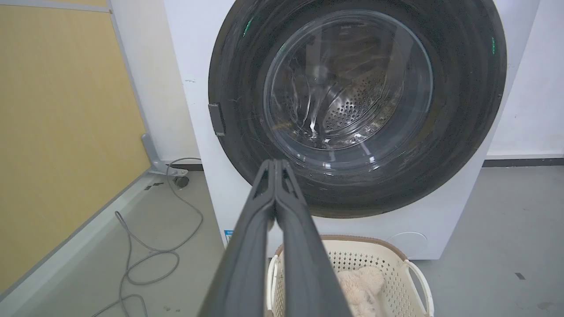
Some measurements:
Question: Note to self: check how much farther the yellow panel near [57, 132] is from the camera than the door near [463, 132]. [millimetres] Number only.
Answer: 277

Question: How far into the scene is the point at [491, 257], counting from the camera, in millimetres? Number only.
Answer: 594

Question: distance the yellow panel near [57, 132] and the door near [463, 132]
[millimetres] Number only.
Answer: 1050

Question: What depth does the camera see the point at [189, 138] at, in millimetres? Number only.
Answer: 1070

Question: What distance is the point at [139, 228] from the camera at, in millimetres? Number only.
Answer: 818

